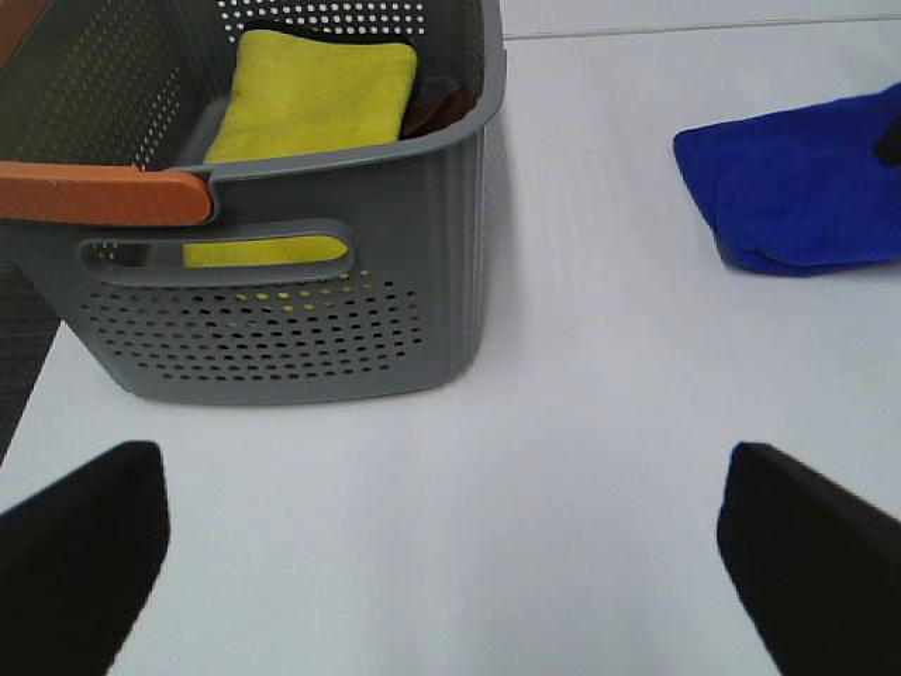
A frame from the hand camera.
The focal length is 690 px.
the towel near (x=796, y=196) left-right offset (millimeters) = right 238
